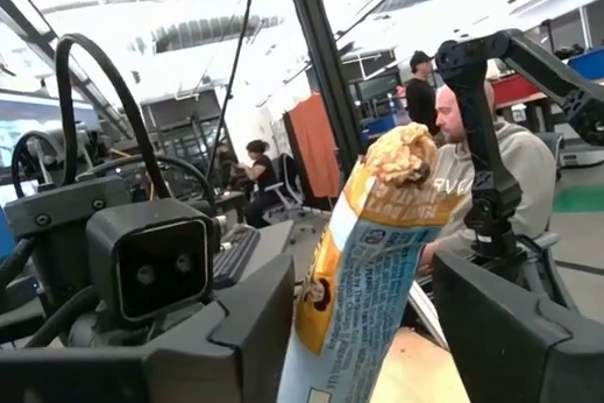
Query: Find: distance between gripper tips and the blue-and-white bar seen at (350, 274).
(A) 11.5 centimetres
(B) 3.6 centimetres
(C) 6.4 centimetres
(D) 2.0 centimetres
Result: (D) 2.0 centimetres
